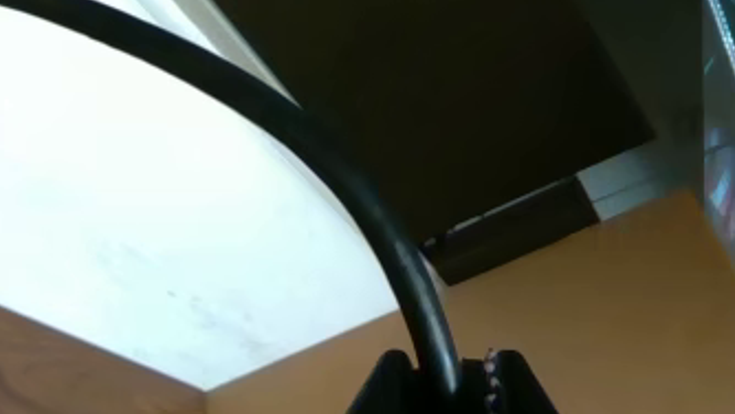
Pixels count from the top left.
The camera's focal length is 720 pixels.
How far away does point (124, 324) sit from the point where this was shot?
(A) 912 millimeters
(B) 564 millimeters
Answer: A
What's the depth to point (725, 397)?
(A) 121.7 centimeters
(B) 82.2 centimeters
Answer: B
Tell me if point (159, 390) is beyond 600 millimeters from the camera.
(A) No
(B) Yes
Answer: B
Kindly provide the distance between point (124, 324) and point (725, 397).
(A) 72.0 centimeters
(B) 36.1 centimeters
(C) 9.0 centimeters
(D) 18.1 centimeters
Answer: A
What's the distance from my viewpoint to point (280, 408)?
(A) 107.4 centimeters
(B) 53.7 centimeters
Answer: A
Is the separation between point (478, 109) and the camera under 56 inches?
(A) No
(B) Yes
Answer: B
